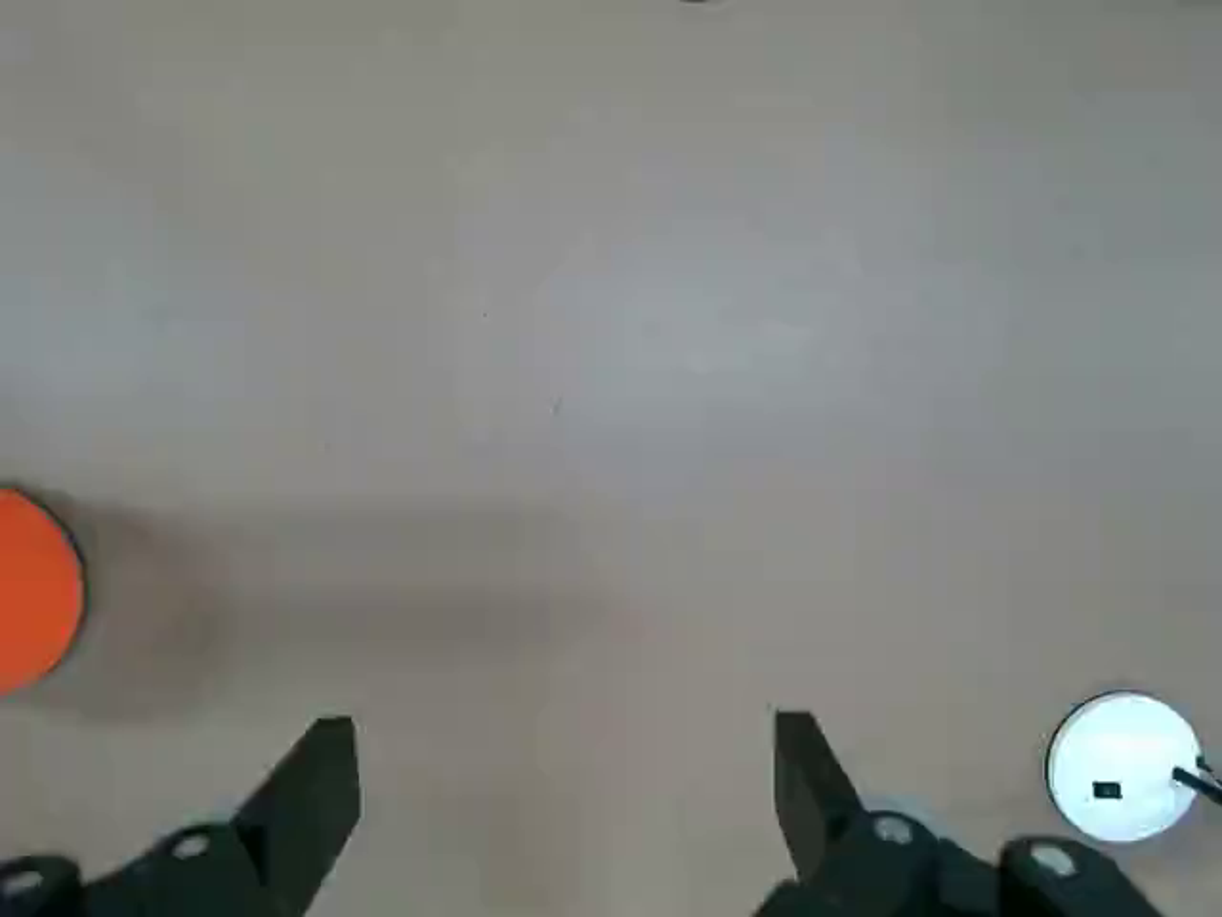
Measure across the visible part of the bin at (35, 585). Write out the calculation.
True size ≈ 14.4 cm
Edge pixels: (43, 509), (43, 677)
Size in the image = 677 - 509 = 168 px
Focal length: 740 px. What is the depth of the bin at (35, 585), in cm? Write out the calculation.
Distance = focal length · true size / size in the image = 740 · 14.4 / 168 = 63.4 cm
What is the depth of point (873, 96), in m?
0.62
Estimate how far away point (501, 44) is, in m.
0.61
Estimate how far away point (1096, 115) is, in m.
0.63
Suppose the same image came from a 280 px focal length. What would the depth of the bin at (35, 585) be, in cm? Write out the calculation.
Distance = focal length · true size / size in the image = 280 · 14.4 / 168 = 24.0 cm
